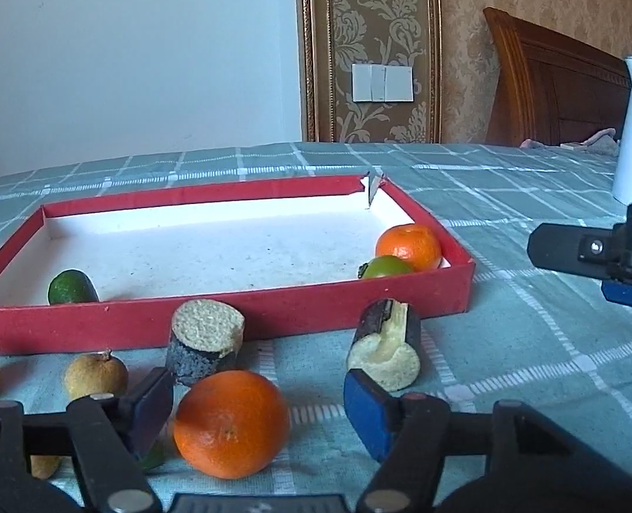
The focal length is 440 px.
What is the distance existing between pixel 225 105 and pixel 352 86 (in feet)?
0.951

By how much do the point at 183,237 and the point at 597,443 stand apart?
0.326 metres

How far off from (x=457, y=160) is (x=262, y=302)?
514 mm

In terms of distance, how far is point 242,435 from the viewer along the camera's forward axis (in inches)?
5.45

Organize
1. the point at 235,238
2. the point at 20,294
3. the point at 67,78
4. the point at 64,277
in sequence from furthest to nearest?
the point at 67,78, the point at 235,238, the point at 20,294, the point at 64,277

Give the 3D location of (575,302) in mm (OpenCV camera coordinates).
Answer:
(189, 31, 275)

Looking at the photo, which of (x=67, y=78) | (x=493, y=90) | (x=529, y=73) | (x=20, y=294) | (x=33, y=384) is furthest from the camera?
(x=493, y=90)

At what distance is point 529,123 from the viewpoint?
113.2cm

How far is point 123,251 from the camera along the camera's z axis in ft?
1.069

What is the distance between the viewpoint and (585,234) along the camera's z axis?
0.140m

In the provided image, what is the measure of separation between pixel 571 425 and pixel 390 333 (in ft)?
0.340

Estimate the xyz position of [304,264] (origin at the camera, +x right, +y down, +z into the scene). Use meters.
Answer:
(-0.008, 0.005, 0.319)

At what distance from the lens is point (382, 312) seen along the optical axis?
207 mm

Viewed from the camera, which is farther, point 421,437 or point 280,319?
point 280,319

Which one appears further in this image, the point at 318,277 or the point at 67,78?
the point at 67,78

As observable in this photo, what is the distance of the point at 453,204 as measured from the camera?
17.97 inches

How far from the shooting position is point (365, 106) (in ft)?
3.218

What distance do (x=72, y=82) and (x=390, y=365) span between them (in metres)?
0.860

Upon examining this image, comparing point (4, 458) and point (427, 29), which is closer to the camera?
point (4, 458)

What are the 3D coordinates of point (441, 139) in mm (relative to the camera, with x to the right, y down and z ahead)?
(364, -333, 1185)

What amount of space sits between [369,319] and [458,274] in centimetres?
7.6

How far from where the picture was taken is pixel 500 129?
118.6 centimetres

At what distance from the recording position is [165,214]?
37.4cm
